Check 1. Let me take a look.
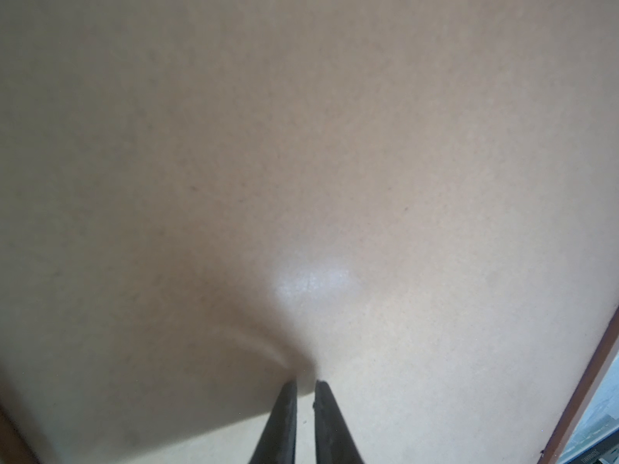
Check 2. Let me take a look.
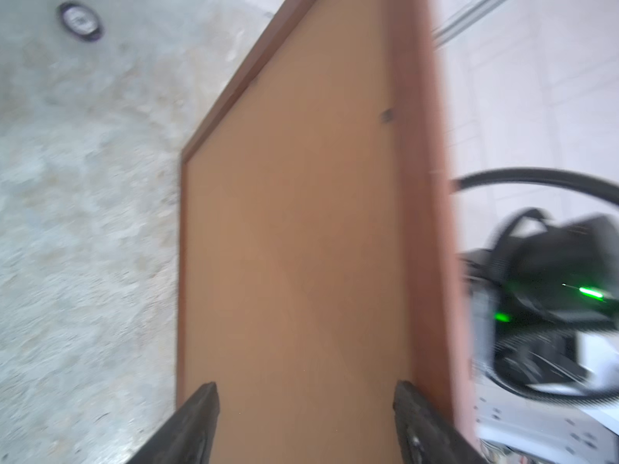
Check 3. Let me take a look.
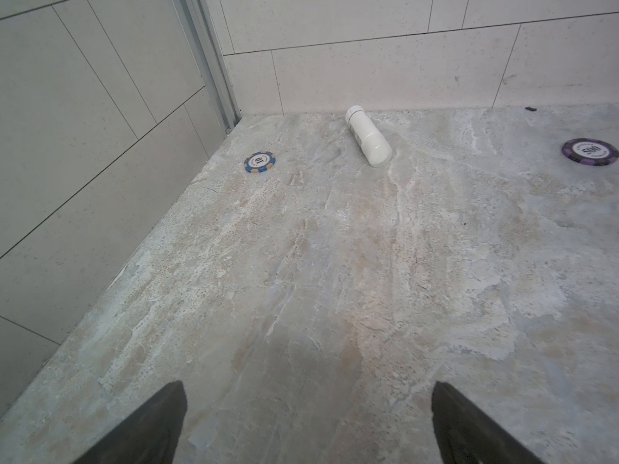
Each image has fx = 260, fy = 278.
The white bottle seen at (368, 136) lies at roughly 284 mm from the camera.
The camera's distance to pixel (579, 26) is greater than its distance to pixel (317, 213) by 43 mm.
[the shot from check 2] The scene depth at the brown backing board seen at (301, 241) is 156 mm.
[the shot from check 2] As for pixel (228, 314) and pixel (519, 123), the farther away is pixel (519, 123).
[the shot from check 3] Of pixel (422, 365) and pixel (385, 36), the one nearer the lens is pixel (422, 365).
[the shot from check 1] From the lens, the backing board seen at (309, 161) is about 70 mm away.
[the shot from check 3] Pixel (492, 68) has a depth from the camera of 331 mm.
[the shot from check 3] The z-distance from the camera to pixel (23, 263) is 223 mm.
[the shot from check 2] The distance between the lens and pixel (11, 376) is 236 mm.
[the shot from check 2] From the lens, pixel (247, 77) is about 225 mm away.
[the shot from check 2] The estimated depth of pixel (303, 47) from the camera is 174 mm.
